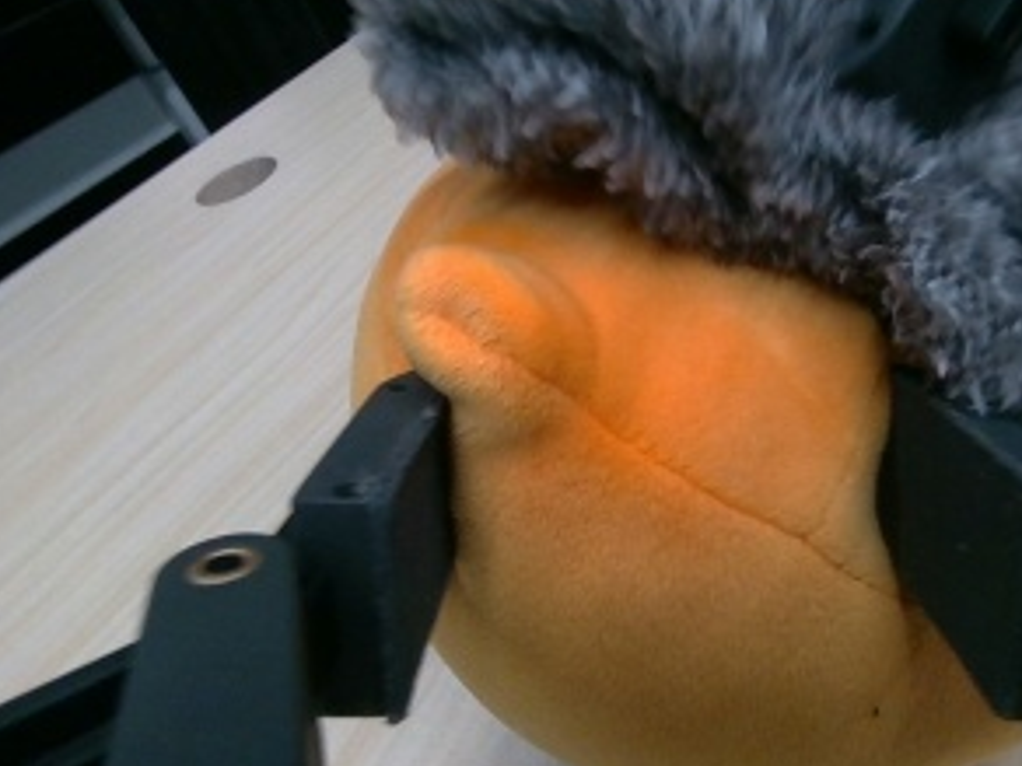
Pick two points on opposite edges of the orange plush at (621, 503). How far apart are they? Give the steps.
Actual span ≈ 5.3 cm
Edges: (456, 571), (887, 396)
Span in pixels = √((887 − 456)² + (571 − 396)²) = 465 px
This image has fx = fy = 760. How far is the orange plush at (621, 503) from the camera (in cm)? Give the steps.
Depth = focal length × actual span / span in pixels = 760 × 5.3 / 465 = 8.7 cm
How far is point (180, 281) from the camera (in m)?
0.36
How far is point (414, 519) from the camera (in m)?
0.07
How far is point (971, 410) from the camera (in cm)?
8.0
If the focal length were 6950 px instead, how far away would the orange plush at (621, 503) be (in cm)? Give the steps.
Depth = focal length × actual span / span in pixels = 6950 × 5.3 / 465 = 79.2 cm
